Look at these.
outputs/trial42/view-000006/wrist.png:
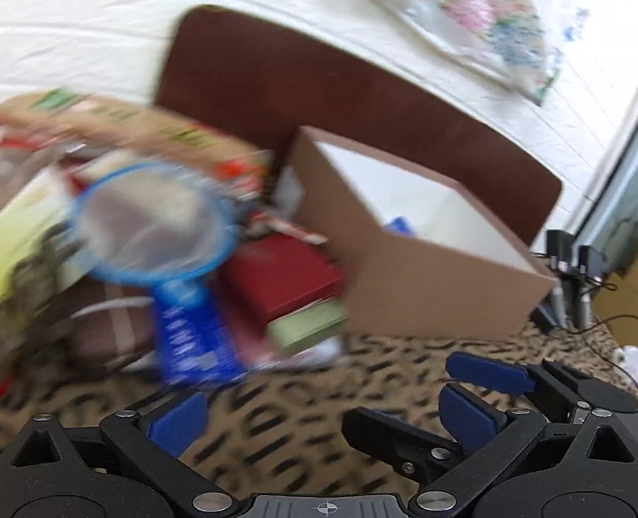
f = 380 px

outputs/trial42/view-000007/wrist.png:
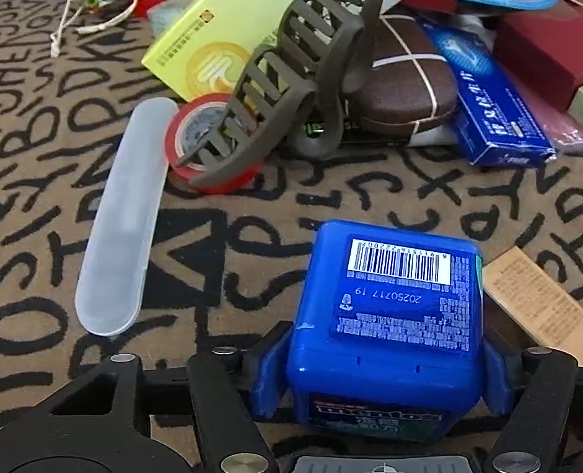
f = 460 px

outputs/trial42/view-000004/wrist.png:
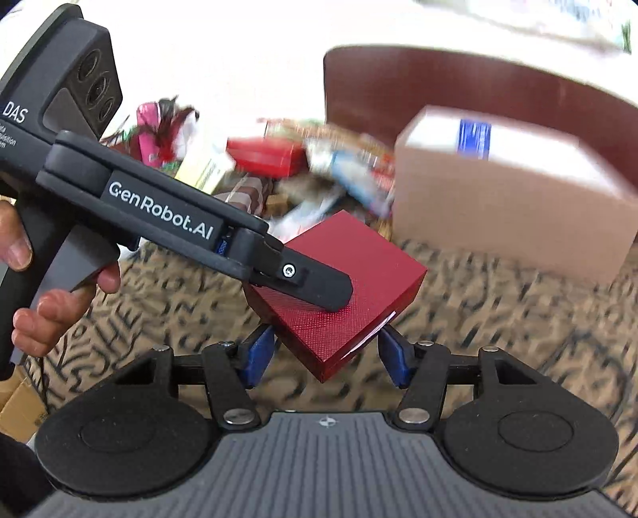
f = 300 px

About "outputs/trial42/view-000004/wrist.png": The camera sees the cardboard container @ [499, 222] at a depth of 0.254 m.
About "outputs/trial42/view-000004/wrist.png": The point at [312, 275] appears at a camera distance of 0.104 m.
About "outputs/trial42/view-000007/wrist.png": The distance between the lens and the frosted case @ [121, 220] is 0.202 m.
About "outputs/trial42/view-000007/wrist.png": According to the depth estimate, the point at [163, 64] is 0.218 m from the camera.
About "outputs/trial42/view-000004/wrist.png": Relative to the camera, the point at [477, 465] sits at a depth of 0.040 m.
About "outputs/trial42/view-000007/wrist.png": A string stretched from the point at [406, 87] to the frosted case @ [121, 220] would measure 0.147 m.
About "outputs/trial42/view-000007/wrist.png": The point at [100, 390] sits 0.091 m from the camera.
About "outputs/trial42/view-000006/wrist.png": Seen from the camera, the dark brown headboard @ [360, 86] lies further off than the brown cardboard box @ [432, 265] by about 0.163 m.
